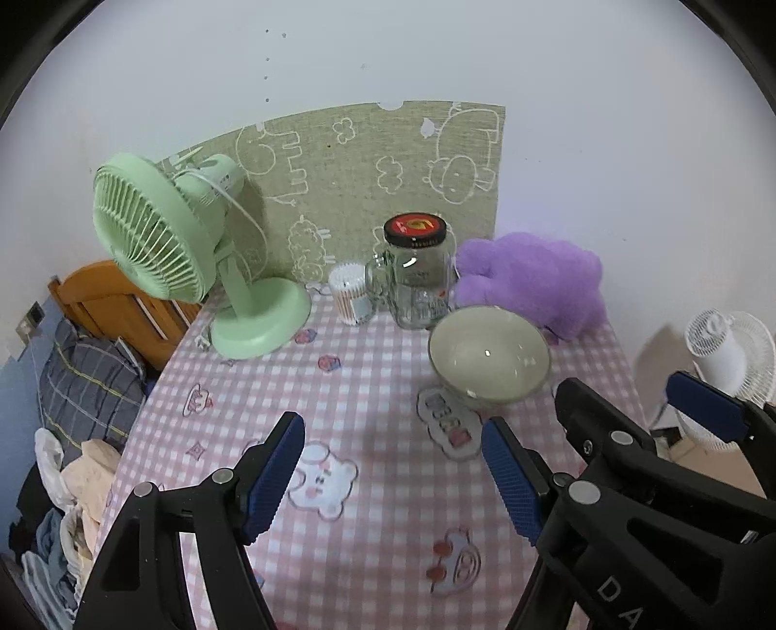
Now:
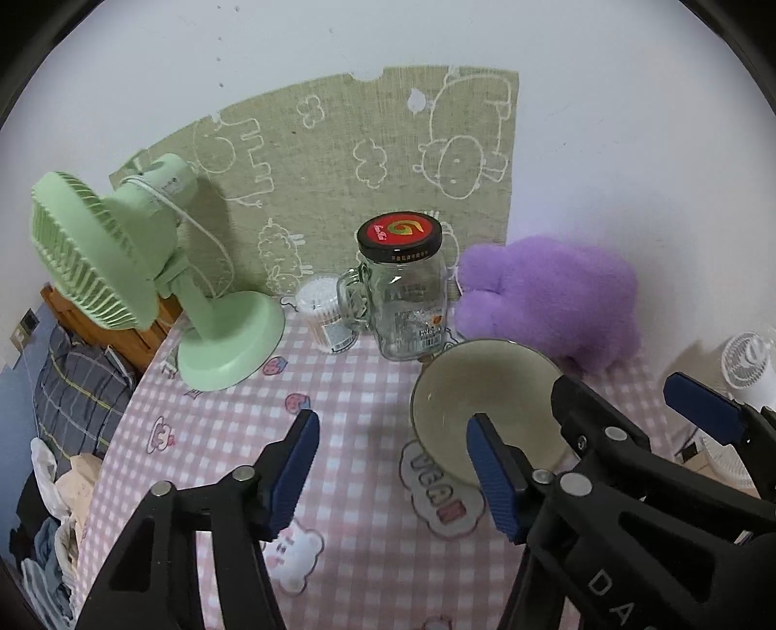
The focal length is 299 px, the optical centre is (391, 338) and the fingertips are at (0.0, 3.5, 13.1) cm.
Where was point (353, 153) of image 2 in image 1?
[376, 166]
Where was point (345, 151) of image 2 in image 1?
[370, 164]
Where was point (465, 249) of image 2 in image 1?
[462, 243]
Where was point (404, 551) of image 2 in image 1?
[424, 472]
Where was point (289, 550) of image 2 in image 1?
[327, 480]
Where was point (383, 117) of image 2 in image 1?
[401, 139]
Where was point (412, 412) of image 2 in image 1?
[425, 365]
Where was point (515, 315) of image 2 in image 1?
[502, 293]
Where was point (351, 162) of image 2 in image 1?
[374, 172]
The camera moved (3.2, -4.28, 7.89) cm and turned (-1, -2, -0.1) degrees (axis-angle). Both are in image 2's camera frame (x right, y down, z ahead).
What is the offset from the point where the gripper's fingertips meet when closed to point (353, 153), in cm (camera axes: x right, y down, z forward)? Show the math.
Same point in image 1: (376, 166)
Lens distortion: too large to triangulate
Depth by eye ≈ 26.0 cm
Right of the camera ≈ -3.8 cm
Down from the camera ≈ -18.9 cm
Offset = (right, down, depth) - fingertips = (-3.8, -18.9, 26.0) - (0.0, 3.5, 13.1) = (-3.8, -22.4, 12.9) cm
Would closing now pinch that exact spot? no
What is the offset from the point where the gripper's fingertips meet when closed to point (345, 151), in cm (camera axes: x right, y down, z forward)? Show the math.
Same point in image 1: (370, 164)
Lens distortion: too large to triangulate
Depth by eye ≈ 25.9 cm
Right of the camera ≈ -4.7 cm
Down from the camera ≈ -19.1 cm
Offset = (right, down, depth) - fingertips = (-4.7, -19.1, 25.9) - (0.0, 3.5, 13.1) = (-4.7, -22.6, 12.8) cm
Would closing now pinch that exact spot? no
